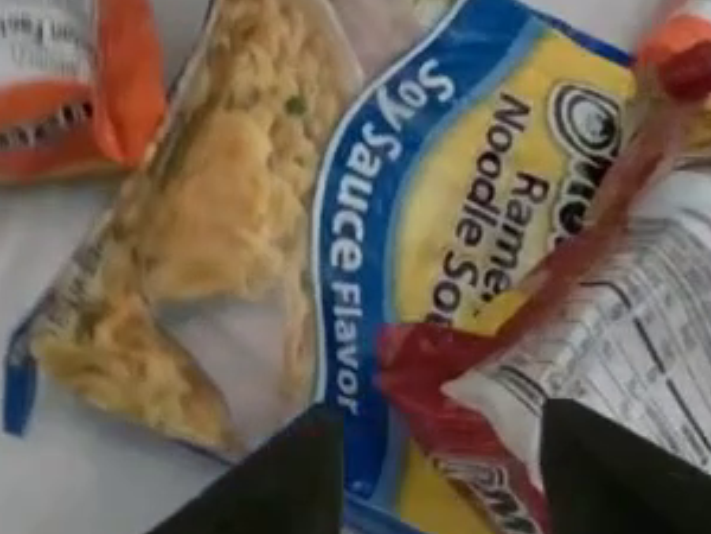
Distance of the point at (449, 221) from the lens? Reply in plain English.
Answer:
It's roughly 15.8 centimetres from the lens.
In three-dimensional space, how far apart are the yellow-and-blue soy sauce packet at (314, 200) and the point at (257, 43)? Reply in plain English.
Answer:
About 3.5 centimetres, straight-line.
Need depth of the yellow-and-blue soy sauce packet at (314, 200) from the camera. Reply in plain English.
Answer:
I'd say 14.6 centimetres.
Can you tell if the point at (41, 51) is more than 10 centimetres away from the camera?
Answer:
Yes.
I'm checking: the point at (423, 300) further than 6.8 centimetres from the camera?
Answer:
Yes.
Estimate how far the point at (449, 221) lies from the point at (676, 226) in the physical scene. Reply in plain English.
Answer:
approx 4.5 centimetres
